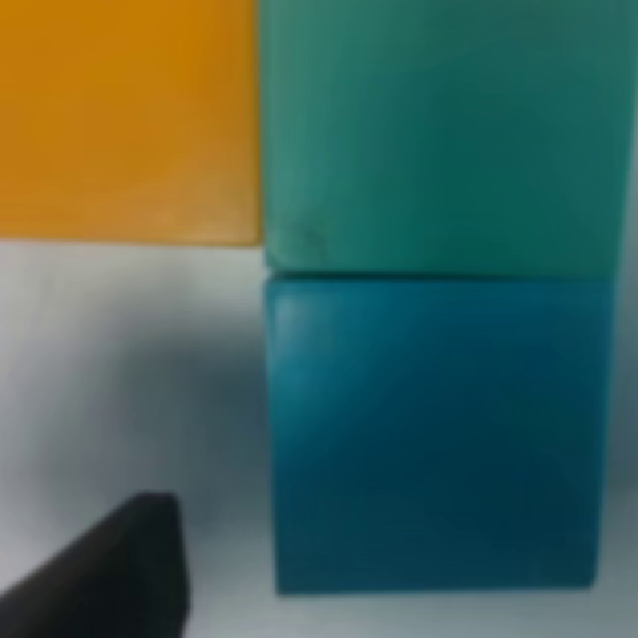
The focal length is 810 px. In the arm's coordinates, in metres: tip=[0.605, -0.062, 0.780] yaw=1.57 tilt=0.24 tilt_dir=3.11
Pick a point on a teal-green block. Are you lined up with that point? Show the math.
Teal-green block: pixel (451, 133)
Spot straight below the gripper: (443, 521)
Gap right in the picture ≈ -0.002 m
Gap up in the picture ≈ 0.055 m
Picture right, in the arm's axes = (cos(yaw), sin(yaw)) = (cos(1.57), sin(1.57)) = (0.001, 1.000)
Picture up, in the arm's axes = (-sin(yaw), cos(yaw)) = (-1.000, 0.001)
Move = gap right × picture right + gap up × picture up = -0.002 × (0.001, 1.000) + 0.055 × (-1.000, 0.001) = (-0.055, -0.002) m
New position = tip + move = (0.605, -0.062) + (-0.055, -0.002) = (0.550, -0.064) m
Length of the move = √((-0.055)² + (-0.002)²) = 0.055 m
Lined up (within 0.02 m)? 0.055 ≥ 0.02, so no
